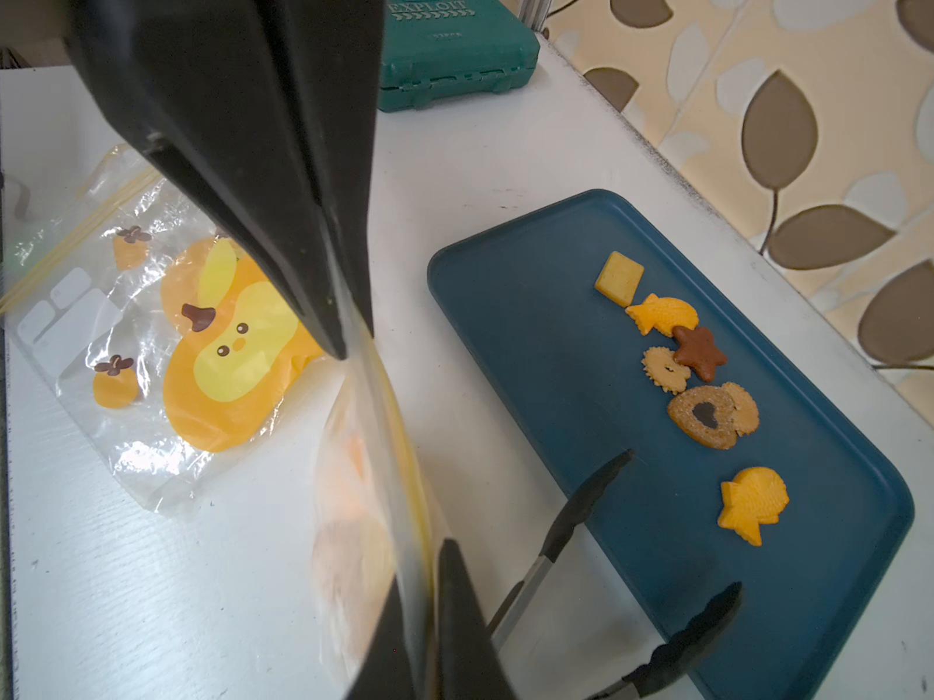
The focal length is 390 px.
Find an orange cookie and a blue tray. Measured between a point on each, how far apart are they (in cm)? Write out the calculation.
Orange cookie: at (756, 497), depth ≈ 29.5 cm
Blue tray: at (557, 346), depth ≈ 34.4 cm
Difference across the image ≈ 17.0 cm
Depth difference = 34.4 − 29.5 = 4.9 cm
Total distance = √(difference across the image² + depth difference²) = √(17.0² + 4.9²) = 17.7 cm
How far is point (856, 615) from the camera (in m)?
0.276
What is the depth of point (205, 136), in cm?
6.6
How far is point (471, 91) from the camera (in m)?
0.515
